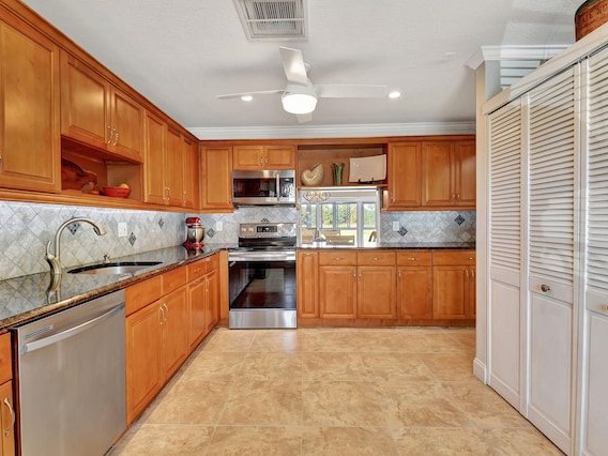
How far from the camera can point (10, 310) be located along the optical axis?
42.5 inches

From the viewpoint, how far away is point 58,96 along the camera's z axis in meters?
1.58

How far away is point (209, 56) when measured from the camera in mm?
2169

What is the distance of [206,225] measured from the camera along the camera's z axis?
401 centimetres

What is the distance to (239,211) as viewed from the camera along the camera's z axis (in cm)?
401

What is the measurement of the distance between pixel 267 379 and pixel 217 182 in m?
2.36

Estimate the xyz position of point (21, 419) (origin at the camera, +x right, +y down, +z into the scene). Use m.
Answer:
(-1.00, 0.68, 1.04)

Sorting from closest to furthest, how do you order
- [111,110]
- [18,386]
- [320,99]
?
[18,386] < [111,110] < [320,99]

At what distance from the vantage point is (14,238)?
169cm

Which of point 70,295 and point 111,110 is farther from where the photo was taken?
point 111,110

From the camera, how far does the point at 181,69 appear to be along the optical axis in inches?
92.9

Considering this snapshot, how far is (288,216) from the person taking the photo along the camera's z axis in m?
4.00

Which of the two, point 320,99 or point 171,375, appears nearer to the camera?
point 171,375

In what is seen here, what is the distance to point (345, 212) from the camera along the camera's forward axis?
13.0ft

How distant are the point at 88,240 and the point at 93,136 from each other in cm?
86

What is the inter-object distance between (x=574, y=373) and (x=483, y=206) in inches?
44.9

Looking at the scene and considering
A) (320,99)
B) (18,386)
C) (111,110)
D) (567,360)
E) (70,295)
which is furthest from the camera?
(320,99)

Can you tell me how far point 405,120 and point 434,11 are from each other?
2.01 meters

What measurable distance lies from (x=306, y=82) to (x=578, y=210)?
1.69 meters

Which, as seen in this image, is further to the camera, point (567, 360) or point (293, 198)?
point (293, 198)

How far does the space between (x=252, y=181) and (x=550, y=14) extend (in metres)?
2.89

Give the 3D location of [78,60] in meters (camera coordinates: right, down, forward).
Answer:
(-1.31, -0.98, 1.72)

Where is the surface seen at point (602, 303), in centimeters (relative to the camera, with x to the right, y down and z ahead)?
(133, 34, 138)
